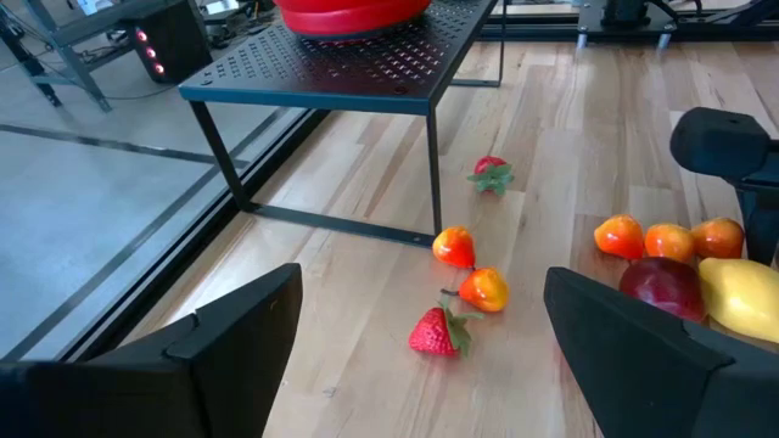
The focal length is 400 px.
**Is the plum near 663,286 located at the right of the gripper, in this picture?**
Yep

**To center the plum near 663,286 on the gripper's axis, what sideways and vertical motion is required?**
Right by 15.6 centimeters; down by 6.3 centimeters

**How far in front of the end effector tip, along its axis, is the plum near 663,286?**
11.5 centimeters

